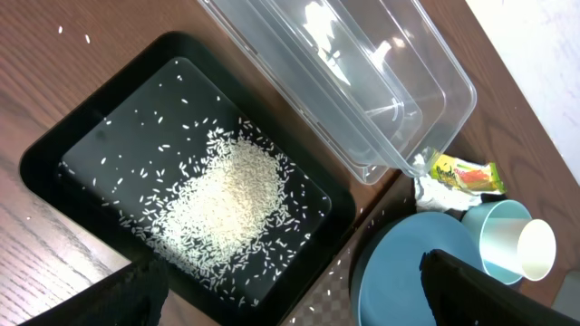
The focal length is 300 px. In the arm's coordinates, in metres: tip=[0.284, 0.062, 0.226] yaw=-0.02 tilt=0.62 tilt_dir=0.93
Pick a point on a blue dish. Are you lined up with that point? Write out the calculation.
Blue dish: pixel (387, 294)
Going straight down, the gripper lands at: (206, 201)
Gap right in the picture ≈ 0.236 m
Gap up in the picture ≈ -0.130 m
Picture right, in the arm's axes = (cos(yaw), sin(yaw)) = (cos(-0.02), sin(-0.02)) = (1.000, -0.020)
Picture up, in the arm's axes = (-sin(yaw), cos(yaw)) = (0.020, 1.000)
Move = gap right × picture right + gap up × picture up = 0.236 × (1.000, -0.020) + (-0.130) × (0.020, 1.000) = (0.233, -0.135) m
New position = tip + move = (0.284, 0.062) + (0.233, -0.135) = (0.517, -0.073) m
Length of the move = √(0.233² + (-0.135)²) = 0.269 m
Lined up (within 0.02 m)? 0.269 ≥ 0.02, so no
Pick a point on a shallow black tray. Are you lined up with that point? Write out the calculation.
Shallow black tray: pixel (57, 185)
Going straight down, the gripper lands at: (206, 201)
Gap right in the picture ≈ -0.130 m
Gap up in the picture ≈ 0.017 m
Picture right, in the arm's axes = (cos(yaw), sin(yaw)) = (cos(-0.02), sin(-0.02)) = (1.000, -0.020)
Picture up, in the arm's axes = (-sin(yaw), cos(yaw)) = (0.020, 1.000)
Move = gap right × picture right + gap up × picture up = -0.130 × (1.000, -0.020) + 0.017 × (0.020, 1.000) = (-0.130, 0.020) m
New position = tip + move = (0.284, 0.062) + (-0.130, 0.020) = (0.154, 0.082) m
Length of the move = √((-0.130)² + 0.020²) = 0.132 m
Lined up (within 0.02 m)? 0.132 ≥ 0.02, so no
